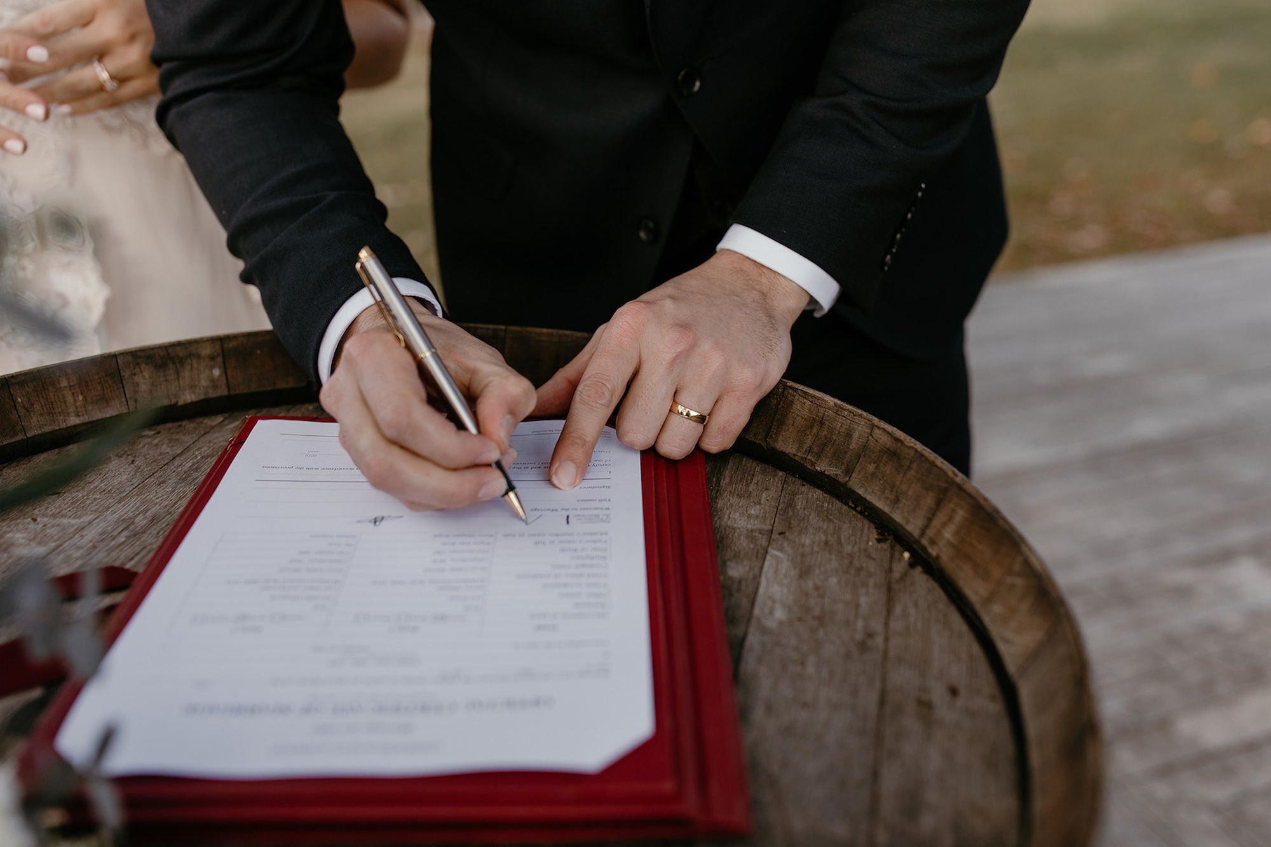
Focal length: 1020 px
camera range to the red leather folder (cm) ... 31.1
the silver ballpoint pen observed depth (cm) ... 42.5
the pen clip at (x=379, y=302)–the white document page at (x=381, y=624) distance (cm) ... 14.9
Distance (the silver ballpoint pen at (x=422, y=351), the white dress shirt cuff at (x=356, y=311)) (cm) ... 8.7
